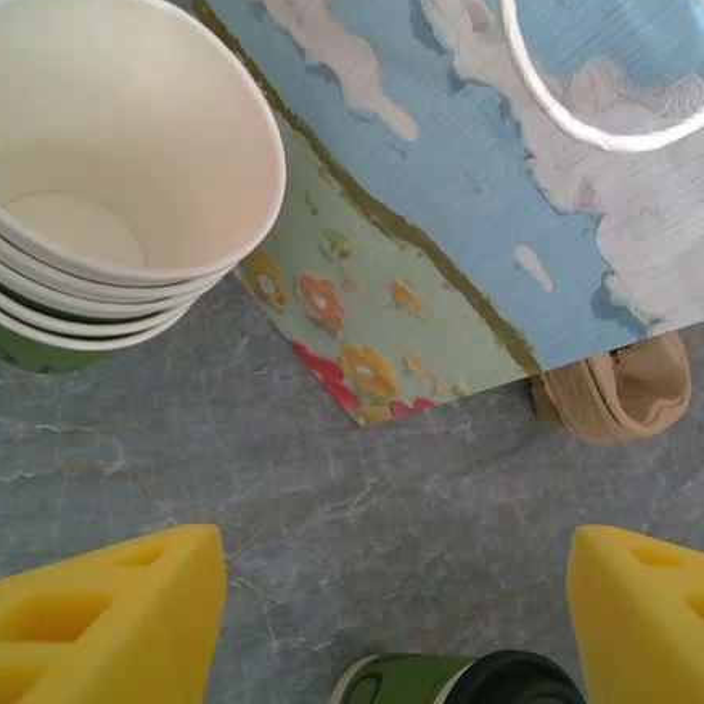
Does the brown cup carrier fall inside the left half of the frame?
No.
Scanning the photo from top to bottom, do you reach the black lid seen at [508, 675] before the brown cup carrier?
No.
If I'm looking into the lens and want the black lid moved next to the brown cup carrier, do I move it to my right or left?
Left.
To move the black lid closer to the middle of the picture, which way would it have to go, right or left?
Left.
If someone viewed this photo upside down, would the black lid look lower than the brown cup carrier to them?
No.
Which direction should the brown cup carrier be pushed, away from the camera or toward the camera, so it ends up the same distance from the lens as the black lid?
Toward the camera.
